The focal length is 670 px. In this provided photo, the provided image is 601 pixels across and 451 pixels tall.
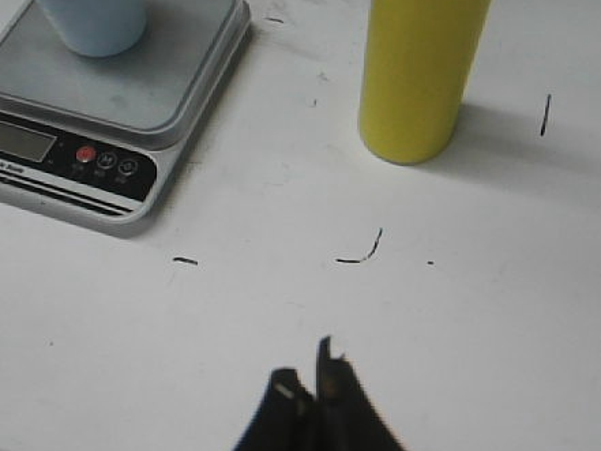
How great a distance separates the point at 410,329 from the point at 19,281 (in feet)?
0.760

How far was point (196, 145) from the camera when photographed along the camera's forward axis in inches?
17.76

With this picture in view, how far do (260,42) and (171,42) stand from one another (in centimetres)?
7.9

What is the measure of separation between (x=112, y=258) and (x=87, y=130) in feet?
0.280

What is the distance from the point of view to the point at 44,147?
423 mm

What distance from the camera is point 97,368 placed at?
372 mm

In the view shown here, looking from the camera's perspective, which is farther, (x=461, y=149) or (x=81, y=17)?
(x=461, y=149)

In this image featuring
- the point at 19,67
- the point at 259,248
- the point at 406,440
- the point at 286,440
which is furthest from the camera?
the point at 19,67

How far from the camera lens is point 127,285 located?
39.8cm

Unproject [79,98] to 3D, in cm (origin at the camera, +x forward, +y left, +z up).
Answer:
(42.5, 13.9, 8.0)

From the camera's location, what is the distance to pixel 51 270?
40.3 centimetres

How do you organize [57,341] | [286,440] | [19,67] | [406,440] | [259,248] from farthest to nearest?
[19,67] → [259,248] → [57,341] → [406,440] → [286,440]

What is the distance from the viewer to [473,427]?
35.6 cm

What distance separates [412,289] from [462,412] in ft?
0.248

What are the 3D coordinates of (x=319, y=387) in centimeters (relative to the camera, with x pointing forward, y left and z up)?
(10.1, -0.3, -2.5)

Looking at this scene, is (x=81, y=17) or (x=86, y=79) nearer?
(x=81, y=17)

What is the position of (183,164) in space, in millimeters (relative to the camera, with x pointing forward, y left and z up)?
(443, 77, 40)

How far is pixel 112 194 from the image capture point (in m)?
0.407

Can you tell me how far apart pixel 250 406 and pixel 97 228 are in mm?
148

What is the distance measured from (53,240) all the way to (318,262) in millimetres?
163

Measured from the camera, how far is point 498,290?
397 mm

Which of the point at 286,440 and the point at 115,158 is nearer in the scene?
the point at 286,440

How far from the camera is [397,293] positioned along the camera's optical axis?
397mm
